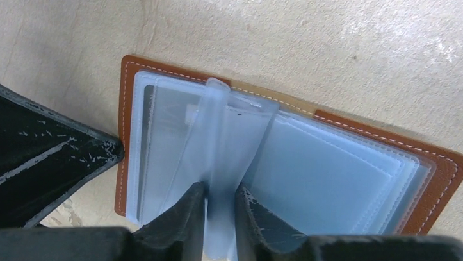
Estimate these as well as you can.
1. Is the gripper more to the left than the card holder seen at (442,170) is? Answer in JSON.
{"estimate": true}
